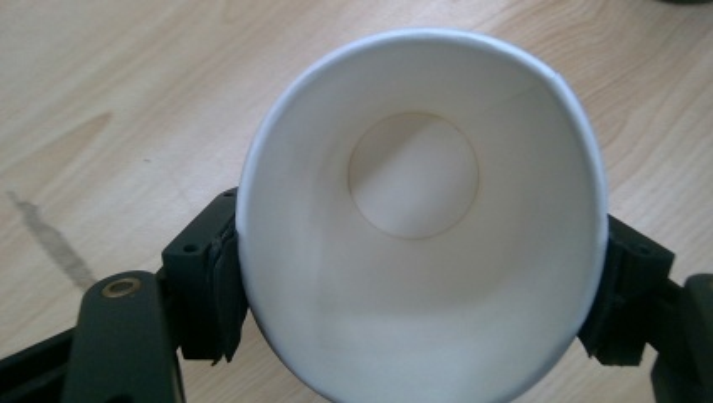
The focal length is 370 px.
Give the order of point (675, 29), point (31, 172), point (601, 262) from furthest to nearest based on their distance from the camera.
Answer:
point (675, 29), point (31, 172), point (601, 262)

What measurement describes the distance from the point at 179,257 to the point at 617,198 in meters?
0.190

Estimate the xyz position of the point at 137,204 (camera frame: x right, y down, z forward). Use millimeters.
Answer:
(-96, 1, 158)

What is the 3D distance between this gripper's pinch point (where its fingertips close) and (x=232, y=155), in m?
0.084

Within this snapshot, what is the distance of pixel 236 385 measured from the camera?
0.160 meters

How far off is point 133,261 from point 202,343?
0.109m

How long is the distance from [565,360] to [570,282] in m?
0.119

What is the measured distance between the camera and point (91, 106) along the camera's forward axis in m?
0.157

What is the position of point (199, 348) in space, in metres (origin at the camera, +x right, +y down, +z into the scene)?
(-0.031, 0.029, 0.071)

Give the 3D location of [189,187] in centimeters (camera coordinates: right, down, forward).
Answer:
(-7.3, -0.6, 15.9)

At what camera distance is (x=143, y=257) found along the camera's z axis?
0.518ft

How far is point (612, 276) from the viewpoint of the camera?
7.2 cm

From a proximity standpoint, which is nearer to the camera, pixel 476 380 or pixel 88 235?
pixel 476 380

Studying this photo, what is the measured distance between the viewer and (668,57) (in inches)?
6.90

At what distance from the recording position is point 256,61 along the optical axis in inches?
6.37

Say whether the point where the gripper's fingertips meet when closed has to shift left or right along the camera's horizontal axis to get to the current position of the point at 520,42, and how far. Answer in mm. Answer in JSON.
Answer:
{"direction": "right", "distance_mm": 67}

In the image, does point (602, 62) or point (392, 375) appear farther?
point (602, 62)

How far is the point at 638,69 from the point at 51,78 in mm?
267

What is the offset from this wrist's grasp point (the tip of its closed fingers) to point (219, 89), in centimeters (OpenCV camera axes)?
(-7.0, -5.1, 4.9)

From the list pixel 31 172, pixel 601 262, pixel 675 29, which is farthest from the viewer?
pixel 675 29

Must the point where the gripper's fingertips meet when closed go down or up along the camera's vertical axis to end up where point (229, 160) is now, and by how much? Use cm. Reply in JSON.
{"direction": "up", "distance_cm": 2.0}

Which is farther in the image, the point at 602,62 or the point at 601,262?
the point at 602,62

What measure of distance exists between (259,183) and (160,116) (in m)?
0.108

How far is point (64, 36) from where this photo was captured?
15.6 centimetres

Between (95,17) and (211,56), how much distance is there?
0.170 feet

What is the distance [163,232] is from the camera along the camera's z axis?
0.520 ft

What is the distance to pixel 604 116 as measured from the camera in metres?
0.173
